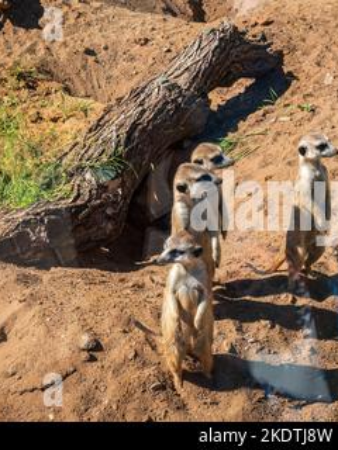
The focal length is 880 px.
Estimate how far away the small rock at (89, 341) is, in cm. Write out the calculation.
Edges: (78, 345), (100, 345)
Actual size ≈ 11.1 cm
Apparent size = 100 − 78 = 22 px
Distance = focal length × actual size / apparent size = 880 × 11.1 / 22 = 444.0 cm
